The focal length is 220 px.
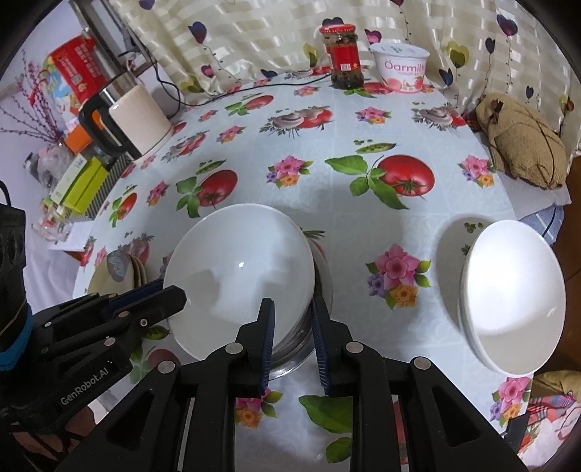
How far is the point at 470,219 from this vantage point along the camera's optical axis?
0.17 metres

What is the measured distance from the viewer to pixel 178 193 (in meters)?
0.32

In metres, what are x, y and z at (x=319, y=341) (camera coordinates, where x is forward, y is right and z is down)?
(0.085, 0.012, 0.038)

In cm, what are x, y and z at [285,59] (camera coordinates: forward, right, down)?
(40.2, -1.1, -45.5)

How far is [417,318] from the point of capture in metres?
0.15

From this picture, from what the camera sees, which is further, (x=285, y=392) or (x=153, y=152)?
(x=153, y=152)

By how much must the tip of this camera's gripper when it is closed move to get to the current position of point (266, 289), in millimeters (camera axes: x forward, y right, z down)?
(38, -19, -5)

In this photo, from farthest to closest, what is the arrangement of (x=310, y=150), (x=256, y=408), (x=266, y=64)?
(x=266, y=64)
(x=310, y=150)
(x=256, y=408)

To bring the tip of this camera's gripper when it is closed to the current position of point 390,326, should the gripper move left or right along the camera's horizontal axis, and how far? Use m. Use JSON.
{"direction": "right", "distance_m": 0.079}

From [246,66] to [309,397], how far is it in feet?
2.11

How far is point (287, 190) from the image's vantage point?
25.0cm

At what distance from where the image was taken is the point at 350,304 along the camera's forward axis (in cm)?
17.4

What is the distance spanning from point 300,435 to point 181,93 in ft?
2.47

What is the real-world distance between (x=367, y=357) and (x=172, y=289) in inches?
4.87

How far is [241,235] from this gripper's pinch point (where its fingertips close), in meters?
0.07

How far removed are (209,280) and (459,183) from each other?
10.80 inches

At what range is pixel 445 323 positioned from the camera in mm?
141

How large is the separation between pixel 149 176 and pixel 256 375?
465mm

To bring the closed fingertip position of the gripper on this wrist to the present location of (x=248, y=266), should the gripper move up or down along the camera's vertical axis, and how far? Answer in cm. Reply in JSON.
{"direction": "up", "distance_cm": 2.1}

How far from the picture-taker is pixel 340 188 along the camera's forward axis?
23.0 cm

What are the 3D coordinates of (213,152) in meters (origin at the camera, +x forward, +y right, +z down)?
(0.340, -0.129, -0.161)

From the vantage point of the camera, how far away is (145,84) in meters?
0.45

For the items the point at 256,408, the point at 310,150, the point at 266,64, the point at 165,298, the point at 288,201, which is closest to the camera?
the point at 165,298

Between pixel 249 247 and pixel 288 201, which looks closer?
pixel 249 247

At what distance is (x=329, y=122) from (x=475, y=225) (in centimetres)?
24.6

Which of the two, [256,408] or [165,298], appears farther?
[256,408]

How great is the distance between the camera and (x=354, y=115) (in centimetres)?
29.0
